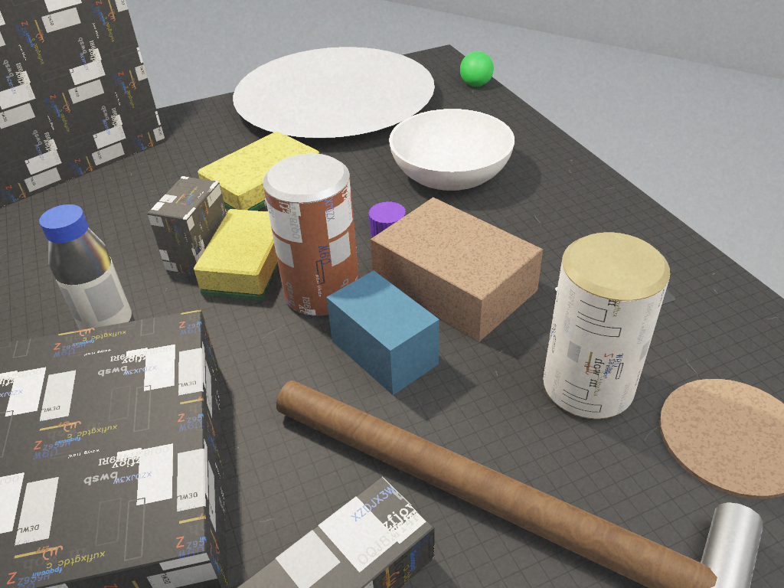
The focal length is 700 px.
3D distance between the spot at pixel column 374, row 22 and the bottle near column 83, row 269 (cm): 334
measured depth of the bottle near column 83, row 269 (cm): 52
shallower of the sponge near column 239, row 257 and the coaster near column 726, row 436: coaster
point-to-point distance the coaster near column 726, row 436–the sponge near column 239, row 257 (cm): 40
sensor-to-box near column 457, row 266 distance (cm): 56
depth of the spot at pixel column 39, row 491 (cm): 40
depth to the spot at pixel column 155, row 94 (cm): 304
